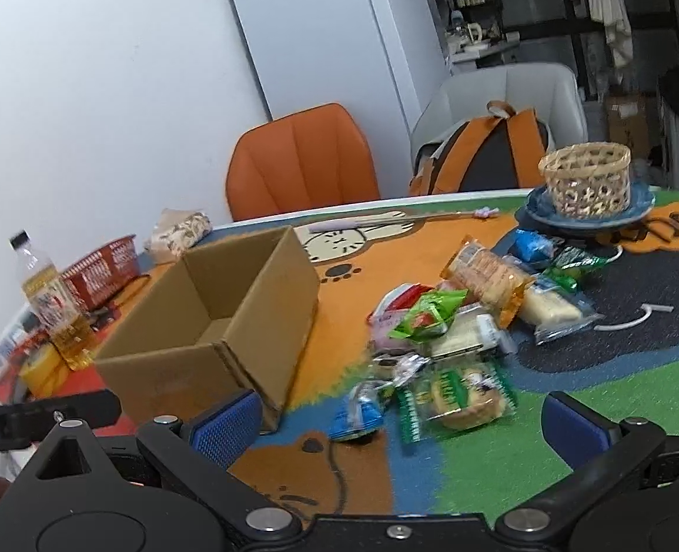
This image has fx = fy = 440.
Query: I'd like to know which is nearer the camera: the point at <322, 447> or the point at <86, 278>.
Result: the point at <322, 447>
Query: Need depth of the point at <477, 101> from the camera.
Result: approx. 98.1 centimeters
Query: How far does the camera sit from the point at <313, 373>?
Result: approx. 40.1 centimeters
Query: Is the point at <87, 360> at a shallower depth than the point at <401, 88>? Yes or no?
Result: yes
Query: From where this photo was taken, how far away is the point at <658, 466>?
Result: approx. 6.7 centimeters
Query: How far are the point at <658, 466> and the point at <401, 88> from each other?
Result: approx. 129.8 centimeters
